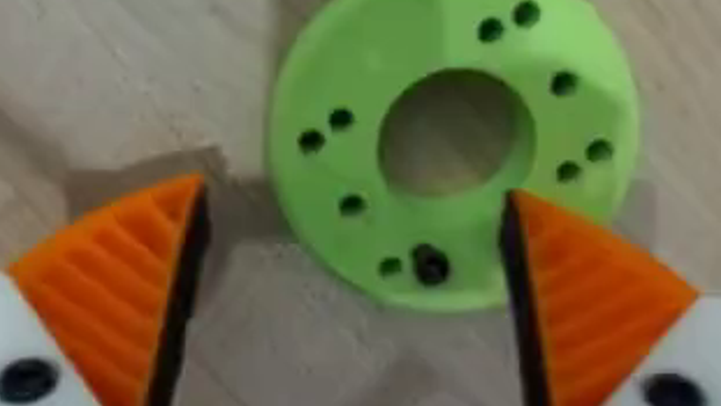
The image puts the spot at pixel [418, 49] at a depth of 192 millimetres.
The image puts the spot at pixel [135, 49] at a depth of 206 millimetres.
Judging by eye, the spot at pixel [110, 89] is 208 millimetres from the camera.
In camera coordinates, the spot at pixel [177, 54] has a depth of 207 millimetres.
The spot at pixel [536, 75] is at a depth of 197 millimetres.
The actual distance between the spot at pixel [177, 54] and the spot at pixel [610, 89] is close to 104 millimetres.
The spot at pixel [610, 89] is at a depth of 200 millimetres.
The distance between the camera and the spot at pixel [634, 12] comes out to 215 millimetres.
